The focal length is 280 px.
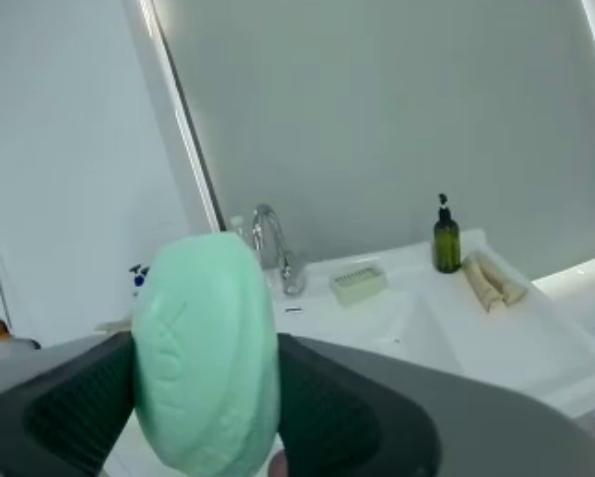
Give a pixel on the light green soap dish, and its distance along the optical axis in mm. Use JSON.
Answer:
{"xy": [361, 281], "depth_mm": 694}

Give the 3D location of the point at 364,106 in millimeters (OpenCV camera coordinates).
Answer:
(223, -394, 832)

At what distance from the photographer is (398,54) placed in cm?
77.0

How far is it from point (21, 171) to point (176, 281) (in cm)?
129.5

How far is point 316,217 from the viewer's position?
3.165 feet

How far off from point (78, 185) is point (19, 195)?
0.415 m

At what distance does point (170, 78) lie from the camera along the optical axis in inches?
31.26

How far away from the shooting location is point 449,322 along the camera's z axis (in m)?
0.562

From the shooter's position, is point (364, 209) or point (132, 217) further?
point (364, 209)

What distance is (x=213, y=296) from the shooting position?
83mm

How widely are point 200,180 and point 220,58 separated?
0.427m

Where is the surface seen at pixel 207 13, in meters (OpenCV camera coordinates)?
(-0.248, -0.752, 0.728)

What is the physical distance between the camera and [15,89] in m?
0.633

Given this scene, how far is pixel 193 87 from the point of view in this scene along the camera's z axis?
2.699 feet

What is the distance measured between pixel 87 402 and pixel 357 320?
682 mm

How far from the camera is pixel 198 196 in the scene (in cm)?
89.1

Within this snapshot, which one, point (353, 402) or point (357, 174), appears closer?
point (353, 402)

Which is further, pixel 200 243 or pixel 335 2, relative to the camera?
pixel 335 2
